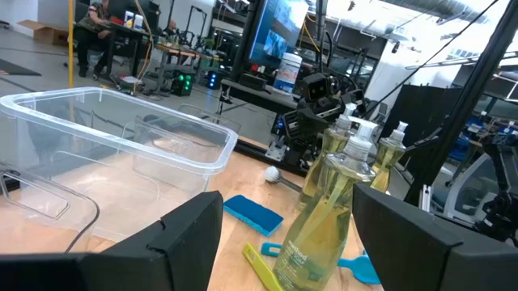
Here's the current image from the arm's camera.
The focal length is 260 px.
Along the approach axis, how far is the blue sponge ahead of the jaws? 32 centimeters forward.
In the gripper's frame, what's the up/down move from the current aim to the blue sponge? Should be 23 centimeters down.
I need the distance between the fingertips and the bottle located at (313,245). Approximately 24 centimeters.
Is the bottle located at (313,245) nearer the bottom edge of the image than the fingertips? Yes.
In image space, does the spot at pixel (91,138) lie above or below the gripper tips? In the picture, the spot at pixel (91,138) is above the gripper tips.
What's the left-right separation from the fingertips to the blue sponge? Approximately 2 centimeters to the left.
